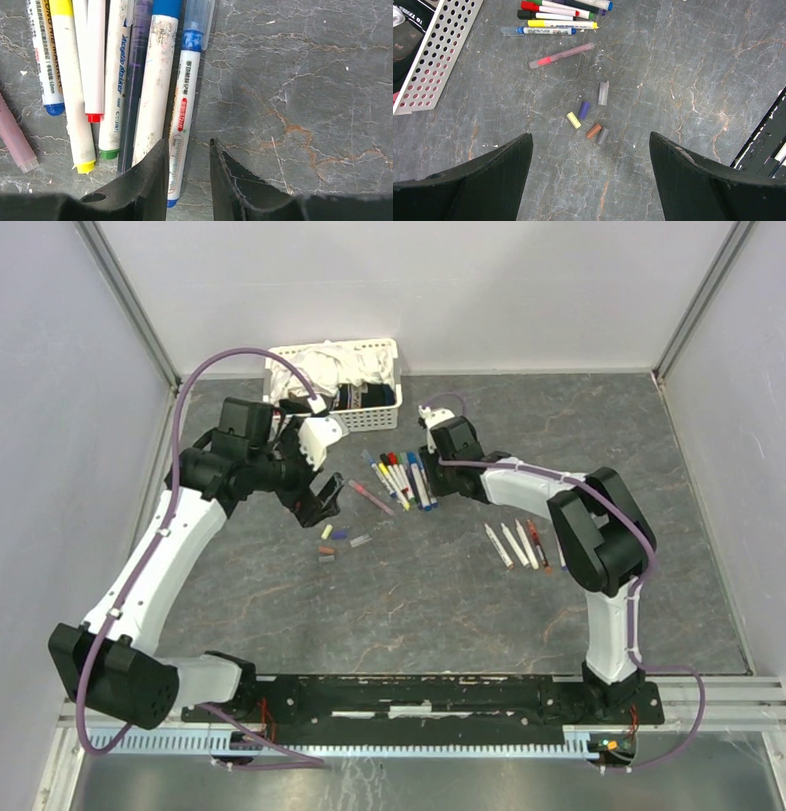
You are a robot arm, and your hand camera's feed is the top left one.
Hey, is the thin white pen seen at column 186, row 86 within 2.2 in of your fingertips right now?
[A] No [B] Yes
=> B
